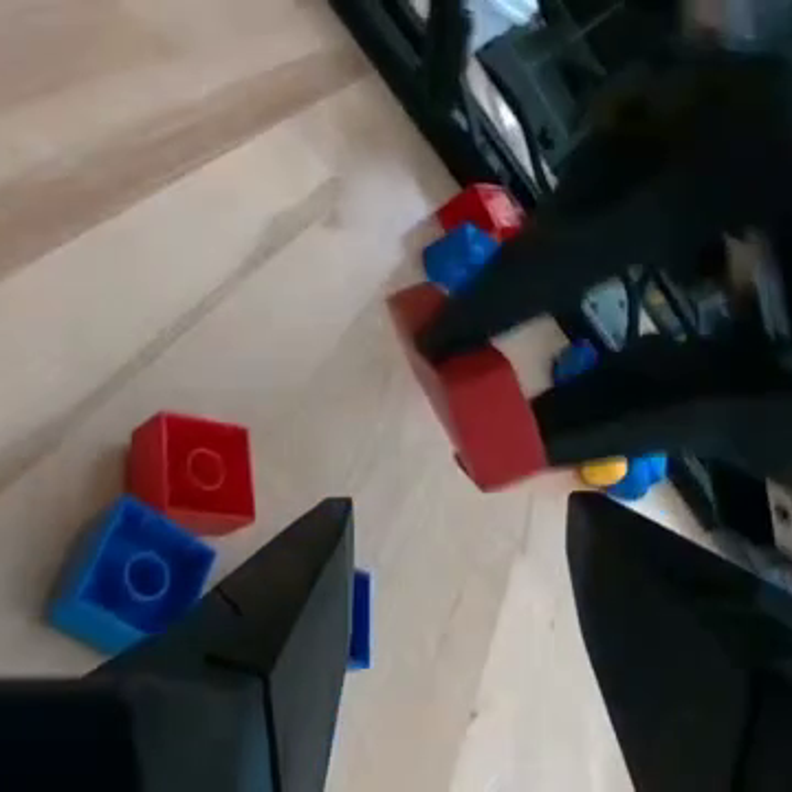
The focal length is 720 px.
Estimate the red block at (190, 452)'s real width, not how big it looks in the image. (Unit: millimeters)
approximately 37 millimeters
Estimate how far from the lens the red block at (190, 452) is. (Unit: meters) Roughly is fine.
approximately 0.21 meters
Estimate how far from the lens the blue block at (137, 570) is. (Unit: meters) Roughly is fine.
approximately 0.19 meters
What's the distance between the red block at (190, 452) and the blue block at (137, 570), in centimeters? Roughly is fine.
approximately 4 centimeters
